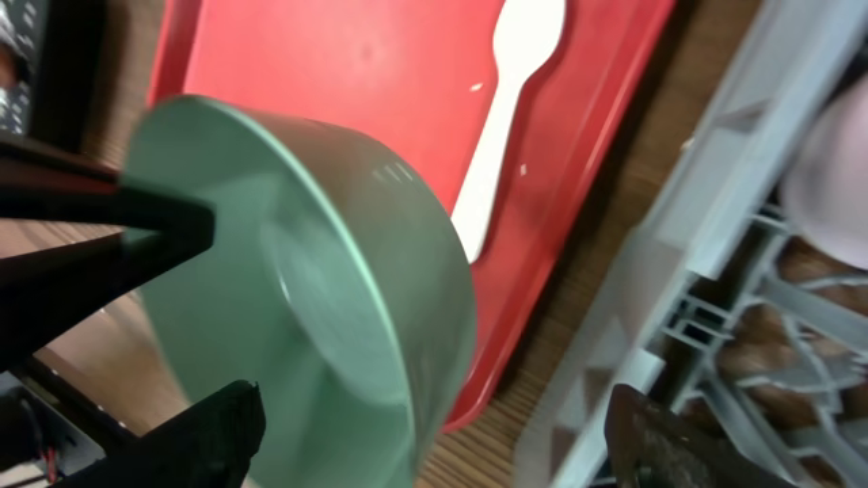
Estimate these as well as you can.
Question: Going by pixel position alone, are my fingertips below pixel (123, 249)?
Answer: yes

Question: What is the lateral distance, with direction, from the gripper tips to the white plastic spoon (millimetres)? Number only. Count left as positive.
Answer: -50

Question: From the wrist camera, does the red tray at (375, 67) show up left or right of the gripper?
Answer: left

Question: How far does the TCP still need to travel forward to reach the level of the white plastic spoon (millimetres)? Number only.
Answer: 178

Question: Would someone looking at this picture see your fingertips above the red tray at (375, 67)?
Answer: no

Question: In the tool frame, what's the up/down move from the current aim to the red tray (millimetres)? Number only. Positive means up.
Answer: +58

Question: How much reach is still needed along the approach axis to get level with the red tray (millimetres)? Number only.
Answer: 213

